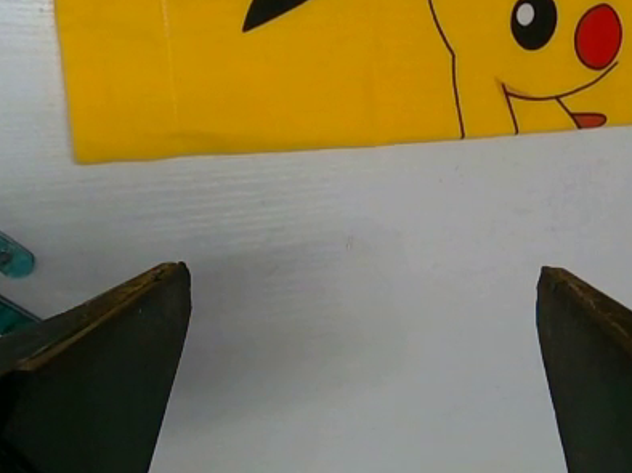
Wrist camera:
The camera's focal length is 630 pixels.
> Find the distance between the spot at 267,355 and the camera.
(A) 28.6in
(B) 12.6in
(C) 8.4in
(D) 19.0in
B
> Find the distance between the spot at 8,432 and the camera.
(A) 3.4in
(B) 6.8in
A
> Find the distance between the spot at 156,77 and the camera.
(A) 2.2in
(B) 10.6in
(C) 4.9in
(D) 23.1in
B
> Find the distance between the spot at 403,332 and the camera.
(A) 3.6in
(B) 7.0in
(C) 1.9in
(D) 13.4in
D
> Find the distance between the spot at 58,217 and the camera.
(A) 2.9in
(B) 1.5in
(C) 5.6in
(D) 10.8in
D
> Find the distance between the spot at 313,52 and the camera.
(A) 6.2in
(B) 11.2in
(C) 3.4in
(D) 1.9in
B
